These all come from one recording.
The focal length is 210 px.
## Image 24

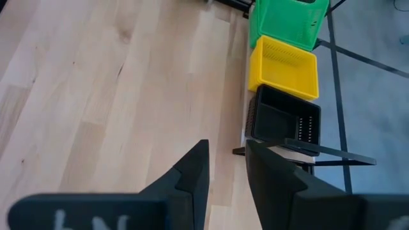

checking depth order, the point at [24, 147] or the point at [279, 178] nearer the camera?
point at [279, 178]
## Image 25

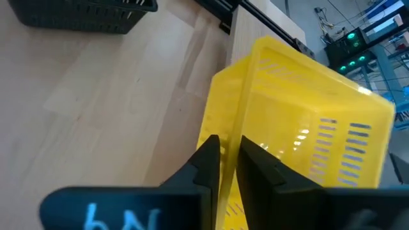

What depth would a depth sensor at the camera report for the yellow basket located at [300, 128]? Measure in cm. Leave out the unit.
19.8
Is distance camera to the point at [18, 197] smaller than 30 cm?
yes
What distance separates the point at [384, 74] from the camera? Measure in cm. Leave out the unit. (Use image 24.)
227.3
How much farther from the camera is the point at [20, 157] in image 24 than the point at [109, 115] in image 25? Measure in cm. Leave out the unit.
16.4
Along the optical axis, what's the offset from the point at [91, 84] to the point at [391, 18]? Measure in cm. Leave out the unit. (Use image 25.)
261.7
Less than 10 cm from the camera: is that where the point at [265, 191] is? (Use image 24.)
yes
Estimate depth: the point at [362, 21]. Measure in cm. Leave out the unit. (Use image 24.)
242.1
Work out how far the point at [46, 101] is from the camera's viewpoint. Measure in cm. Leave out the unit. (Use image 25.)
16.1
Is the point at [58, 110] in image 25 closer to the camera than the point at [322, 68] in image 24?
yes
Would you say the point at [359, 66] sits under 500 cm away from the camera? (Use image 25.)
yes
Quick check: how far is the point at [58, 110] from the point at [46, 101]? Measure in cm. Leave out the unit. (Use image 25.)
1.1
